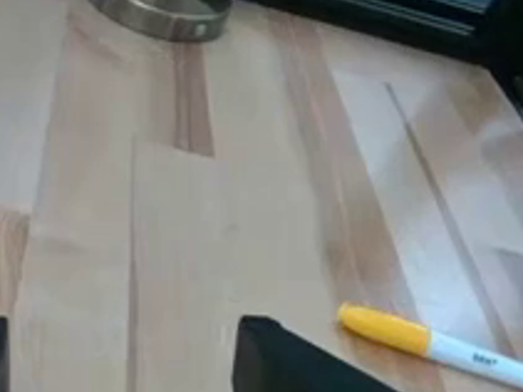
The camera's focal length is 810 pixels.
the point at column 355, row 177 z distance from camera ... 459 mm
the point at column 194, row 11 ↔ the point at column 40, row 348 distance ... 293 mm
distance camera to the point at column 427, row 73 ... 615 mm
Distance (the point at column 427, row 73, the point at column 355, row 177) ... 185 mm
